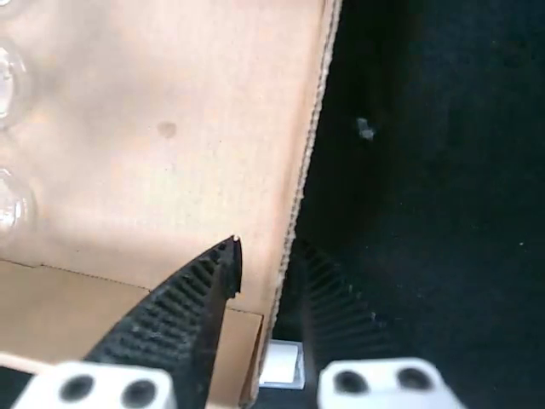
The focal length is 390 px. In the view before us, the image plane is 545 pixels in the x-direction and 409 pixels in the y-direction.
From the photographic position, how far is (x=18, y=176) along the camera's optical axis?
6.69 inches

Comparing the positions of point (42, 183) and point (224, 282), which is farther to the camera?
point (42, 183)

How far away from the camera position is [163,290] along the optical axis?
106mm

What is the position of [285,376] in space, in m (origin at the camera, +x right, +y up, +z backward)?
(0.008, -0.077, -0.171)

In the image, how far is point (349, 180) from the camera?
151 mm

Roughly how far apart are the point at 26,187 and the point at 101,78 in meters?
0.061

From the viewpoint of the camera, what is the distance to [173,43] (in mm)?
148

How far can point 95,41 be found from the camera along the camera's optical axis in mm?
151

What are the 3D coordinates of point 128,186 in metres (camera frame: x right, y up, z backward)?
(-0.059, 0.006, -0.166)

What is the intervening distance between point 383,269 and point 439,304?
0.088ft

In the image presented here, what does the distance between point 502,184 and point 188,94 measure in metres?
0.124

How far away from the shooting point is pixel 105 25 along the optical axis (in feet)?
0.491

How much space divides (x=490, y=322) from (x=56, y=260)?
0.189 m

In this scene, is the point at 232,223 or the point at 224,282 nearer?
the point at 224,282

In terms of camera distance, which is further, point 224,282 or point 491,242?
point 491,242

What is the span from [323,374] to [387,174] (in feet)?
0.296

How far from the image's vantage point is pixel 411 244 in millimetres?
154

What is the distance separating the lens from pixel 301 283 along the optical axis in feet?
0.368

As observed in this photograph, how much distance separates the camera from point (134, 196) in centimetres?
16.6

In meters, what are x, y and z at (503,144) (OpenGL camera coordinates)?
(0.086, 0.021, -0.141)

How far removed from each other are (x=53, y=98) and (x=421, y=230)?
0.158 m
